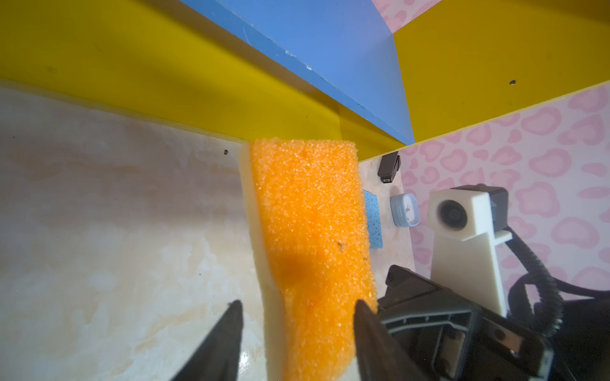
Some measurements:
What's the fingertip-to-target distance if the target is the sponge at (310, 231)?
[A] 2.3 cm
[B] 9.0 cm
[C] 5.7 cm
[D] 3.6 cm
D

